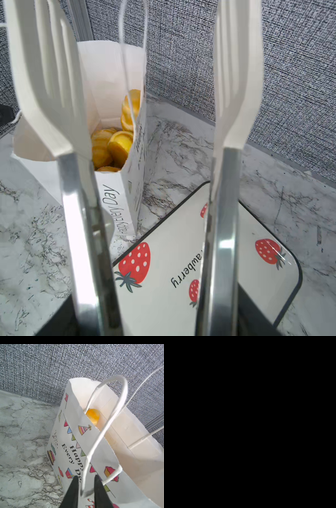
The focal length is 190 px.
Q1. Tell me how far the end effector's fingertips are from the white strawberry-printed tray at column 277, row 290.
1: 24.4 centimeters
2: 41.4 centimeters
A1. 2

